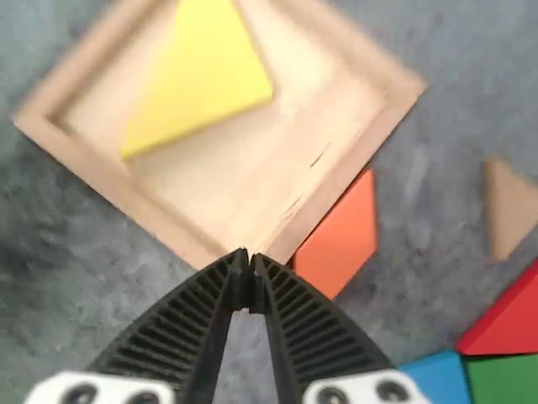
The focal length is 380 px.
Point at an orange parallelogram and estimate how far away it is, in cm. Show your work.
Location: (341, 239)
Endpoints: (326, 215), (372, 253)
Apparent span = sqrt((372 - 326)^2 + (253 - 215)^2) = 60 px
Actual span ≈ 2.5 cm
Distance from the camera = focal length * actual span / apparent span = 380 * 2.5 / 60 = 15.8 cm
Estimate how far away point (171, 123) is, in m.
0.162
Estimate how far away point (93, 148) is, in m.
0.163
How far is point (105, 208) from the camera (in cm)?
16.4
